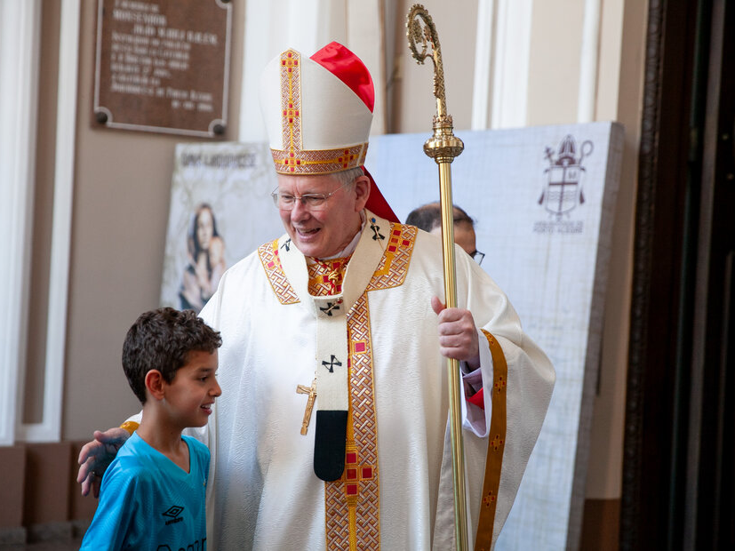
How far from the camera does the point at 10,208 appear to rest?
456 centimetres

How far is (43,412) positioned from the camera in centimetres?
467

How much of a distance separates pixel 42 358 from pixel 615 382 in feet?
9.96

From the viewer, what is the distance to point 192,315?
2177mm

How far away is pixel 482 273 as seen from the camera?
2.58 metres

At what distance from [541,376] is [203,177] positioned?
2942 mm

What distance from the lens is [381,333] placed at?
2.43 meters

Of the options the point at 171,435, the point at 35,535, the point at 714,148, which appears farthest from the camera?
the point at 35,535

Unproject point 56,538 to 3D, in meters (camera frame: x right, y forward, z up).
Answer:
(-1.64, 4.54, -1.38)

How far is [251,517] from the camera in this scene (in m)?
2.42

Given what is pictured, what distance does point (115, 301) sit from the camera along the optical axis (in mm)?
4887

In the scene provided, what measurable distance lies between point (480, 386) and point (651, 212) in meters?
1.47

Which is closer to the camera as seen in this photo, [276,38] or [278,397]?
[278,397]

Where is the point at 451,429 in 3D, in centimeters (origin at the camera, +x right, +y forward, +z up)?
(21, 220, -39)

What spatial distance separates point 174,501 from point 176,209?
10.1ft

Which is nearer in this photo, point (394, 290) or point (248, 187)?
point (394, 290)

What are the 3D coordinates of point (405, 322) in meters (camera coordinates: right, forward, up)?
(0.11, 2.45, -0.13)

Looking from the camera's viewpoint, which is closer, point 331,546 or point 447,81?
point 331,546

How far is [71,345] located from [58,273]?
409 mm

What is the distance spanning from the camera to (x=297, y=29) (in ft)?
16.3

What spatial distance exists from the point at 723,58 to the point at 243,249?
102 inches

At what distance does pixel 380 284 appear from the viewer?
98.2 inches

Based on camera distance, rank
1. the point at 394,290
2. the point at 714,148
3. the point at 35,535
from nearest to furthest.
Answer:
the point at 394,290, the point at 714,148, the point at 35,535
